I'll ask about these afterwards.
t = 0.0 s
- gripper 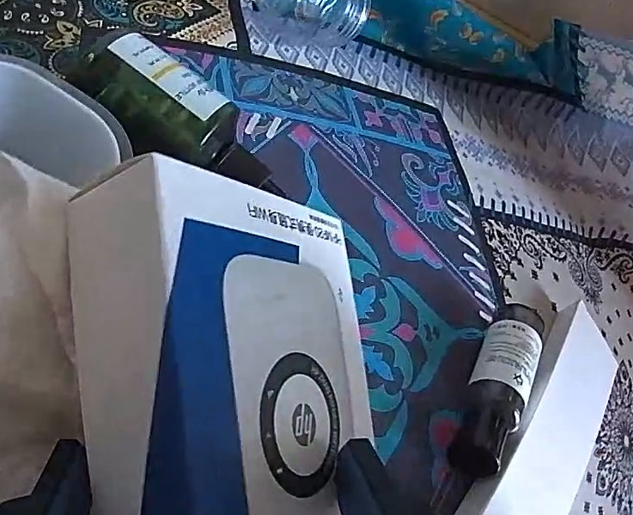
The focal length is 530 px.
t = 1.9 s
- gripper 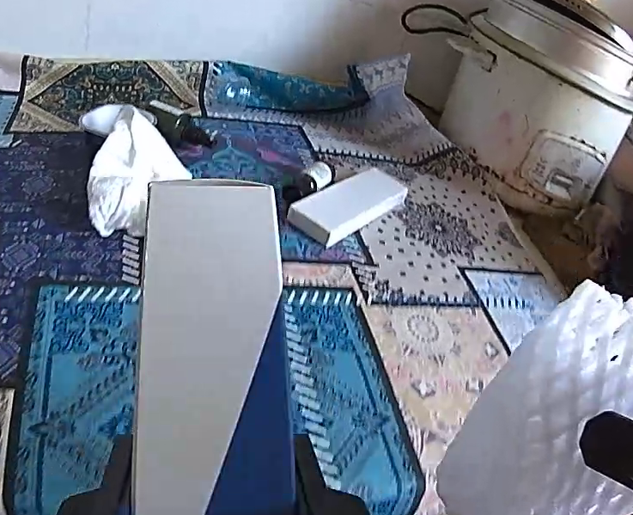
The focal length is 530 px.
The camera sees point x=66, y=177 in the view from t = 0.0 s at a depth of 12.9 cm.
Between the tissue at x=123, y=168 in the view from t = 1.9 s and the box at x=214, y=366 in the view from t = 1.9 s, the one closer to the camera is the box.
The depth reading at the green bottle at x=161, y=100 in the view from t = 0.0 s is 15.3 cm.
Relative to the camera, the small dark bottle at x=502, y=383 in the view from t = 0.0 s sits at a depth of 19.9 cm.
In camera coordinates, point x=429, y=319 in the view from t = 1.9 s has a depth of 45.3 cm.
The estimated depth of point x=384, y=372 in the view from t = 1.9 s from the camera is 38.9 cm.
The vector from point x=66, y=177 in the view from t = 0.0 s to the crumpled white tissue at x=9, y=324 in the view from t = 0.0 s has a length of 5.1 cm.
